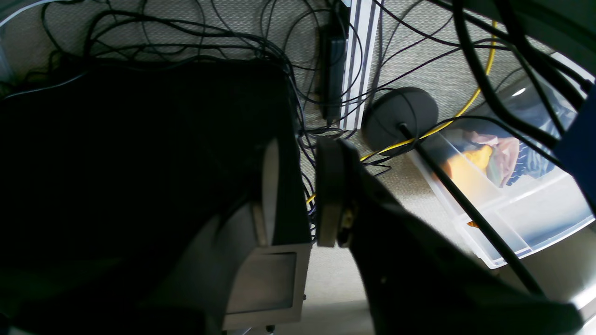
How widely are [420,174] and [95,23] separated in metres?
0.93

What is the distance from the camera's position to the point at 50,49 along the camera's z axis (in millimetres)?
529

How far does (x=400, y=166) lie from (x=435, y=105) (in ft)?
0.70

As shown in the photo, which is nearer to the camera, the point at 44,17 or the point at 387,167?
the point at 44,17

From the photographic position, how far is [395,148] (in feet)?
2.50

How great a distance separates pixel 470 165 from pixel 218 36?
76.2 centimetres

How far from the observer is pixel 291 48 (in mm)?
568

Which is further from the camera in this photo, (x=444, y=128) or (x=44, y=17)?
(x=444, y=128)

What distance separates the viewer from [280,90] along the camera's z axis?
0.47m

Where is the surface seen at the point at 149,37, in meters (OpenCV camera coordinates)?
(-0.325, -0.281, 0.530)

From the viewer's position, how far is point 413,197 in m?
0.91

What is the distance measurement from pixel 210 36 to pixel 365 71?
1.165ft

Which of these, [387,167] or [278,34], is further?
[387,167]

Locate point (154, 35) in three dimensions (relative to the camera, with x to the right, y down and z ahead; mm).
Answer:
(-312, -284, 528)

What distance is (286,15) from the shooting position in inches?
20.64

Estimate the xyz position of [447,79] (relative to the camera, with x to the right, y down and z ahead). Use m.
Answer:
(0.384, -0.241, 0.670)

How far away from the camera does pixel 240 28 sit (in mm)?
535

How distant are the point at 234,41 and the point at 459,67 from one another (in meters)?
0.56

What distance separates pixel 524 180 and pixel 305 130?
63.2cm

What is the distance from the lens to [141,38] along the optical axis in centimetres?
53.0

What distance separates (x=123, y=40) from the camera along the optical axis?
0.53 m
